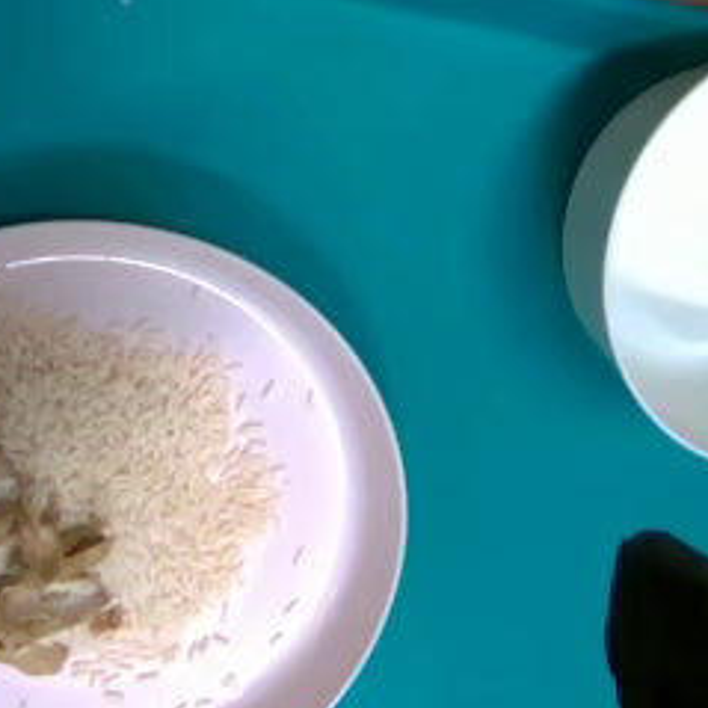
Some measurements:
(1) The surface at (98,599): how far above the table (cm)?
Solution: 2.0 cm
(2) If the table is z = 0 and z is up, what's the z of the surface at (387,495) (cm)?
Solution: 2.1 cm
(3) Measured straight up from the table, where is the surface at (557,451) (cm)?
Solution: 0.0 cm
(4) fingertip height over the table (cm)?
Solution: 18.1 cm
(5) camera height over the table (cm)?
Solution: 26.6 cm
